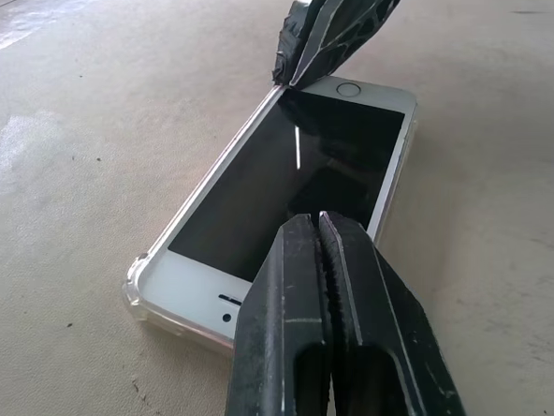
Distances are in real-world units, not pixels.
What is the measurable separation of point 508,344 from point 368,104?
9.9 centimetres

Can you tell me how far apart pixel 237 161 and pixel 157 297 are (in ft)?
0.192

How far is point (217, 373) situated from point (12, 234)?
0.077 meters

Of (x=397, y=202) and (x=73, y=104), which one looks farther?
(x=73, y=104)

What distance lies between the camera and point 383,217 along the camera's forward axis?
4.59 inches

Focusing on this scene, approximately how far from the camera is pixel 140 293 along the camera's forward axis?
0.098 m

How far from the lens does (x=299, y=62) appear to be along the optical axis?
14.3 centimetres

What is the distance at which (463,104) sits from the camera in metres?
0.166

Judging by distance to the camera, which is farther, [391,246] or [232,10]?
[232,10]

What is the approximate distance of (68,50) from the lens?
0.577 feet

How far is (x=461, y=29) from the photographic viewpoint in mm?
214

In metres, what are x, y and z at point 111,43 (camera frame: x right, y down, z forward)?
(-0.082, -0.082, 0.181)

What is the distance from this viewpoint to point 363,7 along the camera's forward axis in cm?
13.4

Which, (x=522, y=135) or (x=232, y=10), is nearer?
(x=522, y=135)

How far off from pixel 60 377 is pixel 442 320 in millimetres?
99

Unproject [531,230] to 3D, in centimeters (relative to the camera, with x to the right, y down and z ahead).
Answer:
(8.7, 0.8, 12.3)

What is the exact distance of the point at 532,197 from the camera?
13.2 centimetres

